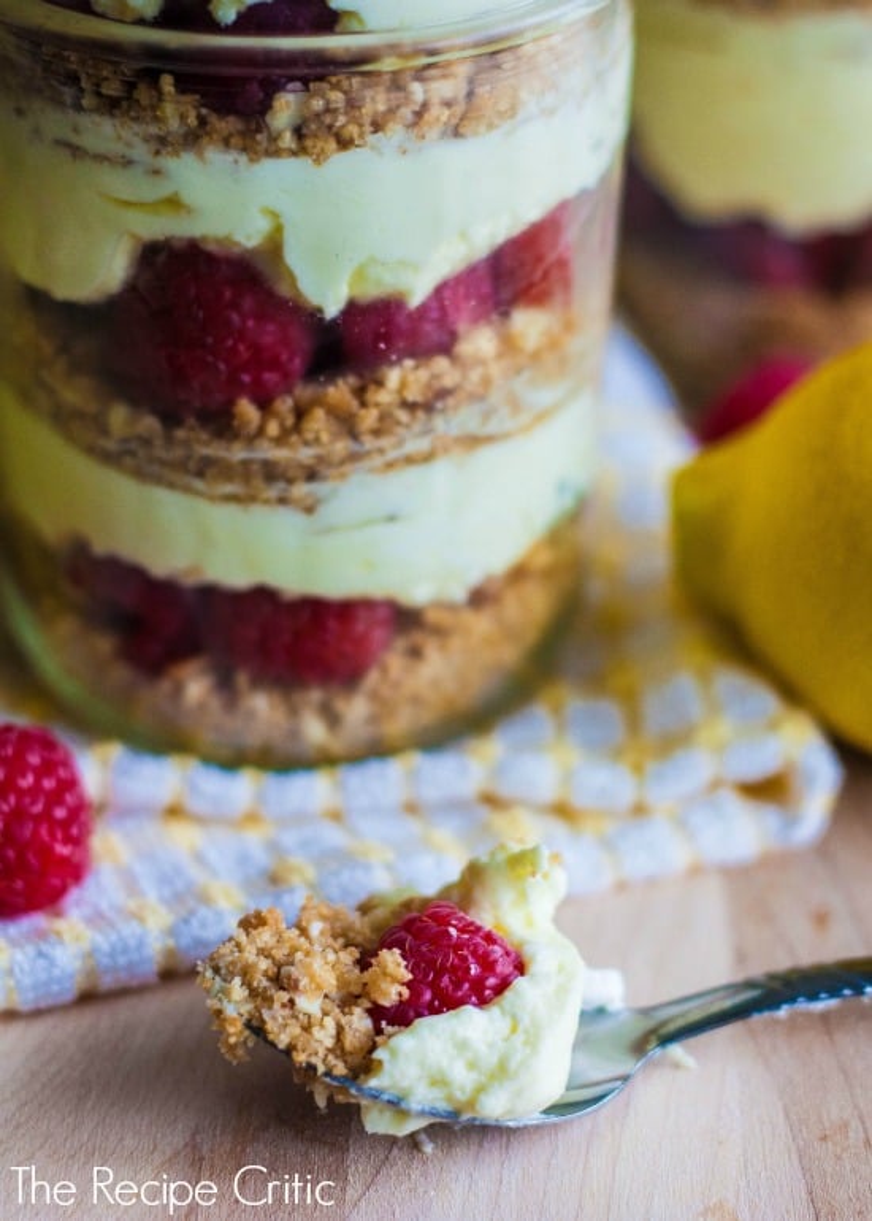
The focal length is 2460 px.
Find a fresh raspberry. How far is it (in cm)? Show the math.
Pixel: (206, 332)
Endpoints: (111, 314), (313, 354)
Apparent span = √((313 - 111)² + (354 - 314)²) = 206 px
True span ≈ 2.4 cm
Depth = focal length × true span / apparent span = 2460 × 2.4 / 206 = 28.7 cm
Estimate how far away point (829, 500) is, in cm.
32.3
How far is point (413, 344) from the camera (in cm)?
29.2
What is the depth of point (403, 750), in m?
0.33
